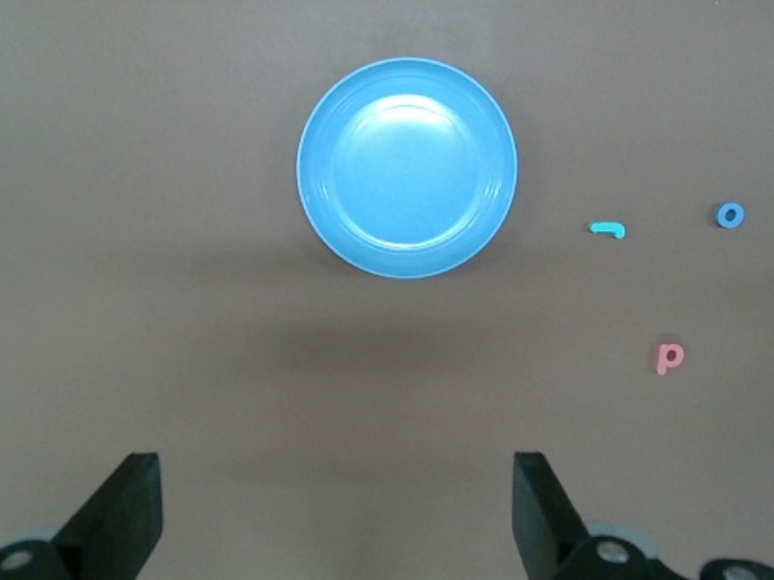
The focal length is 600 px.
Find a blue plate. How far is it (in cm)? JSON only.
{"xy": [407, 147], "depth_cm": 54.6}
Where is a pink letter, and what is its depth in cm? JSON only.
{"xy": [671, 355], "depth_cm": 59.3}
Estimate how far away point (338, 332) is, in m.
0.58
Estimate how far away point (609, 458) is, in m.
0.61
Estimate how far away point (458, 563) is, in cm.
63.0
